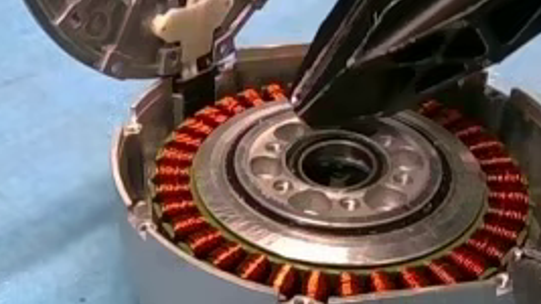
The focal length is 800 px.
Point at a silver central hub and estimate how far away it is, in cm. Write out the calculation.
Location: (385, 193)
Endpoints: (192, 176), (483, 200)
Span in the image = sqrt((483 - 192)**2 + (200 - 176)**2) = 292 px
Real span ~ 5.3 cm
Distance = focal length * real span / span in the image = 800 * 5.3 / 292 = 14.5 cm
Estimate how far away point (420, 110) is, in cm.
16.7
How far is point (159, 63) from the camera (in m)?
0.17
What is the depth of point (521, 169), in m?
0.16
